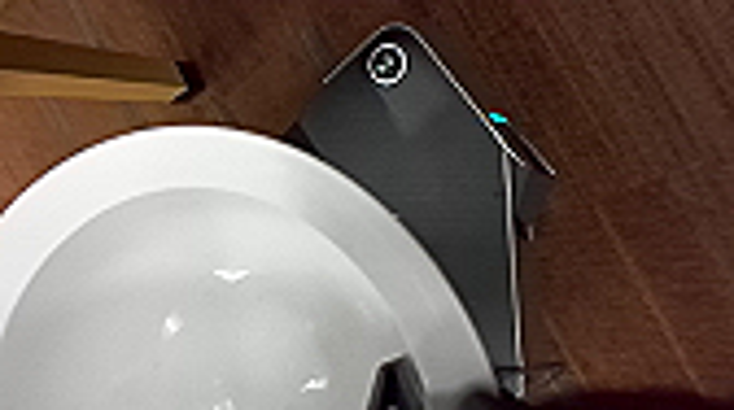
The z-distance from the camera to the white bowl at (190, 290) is 6.9 in.
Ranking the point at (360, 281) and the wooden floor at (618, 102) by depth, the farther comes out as the wooden floor at (618, 102).
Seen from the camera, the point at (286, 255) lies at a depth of 6.7 in.
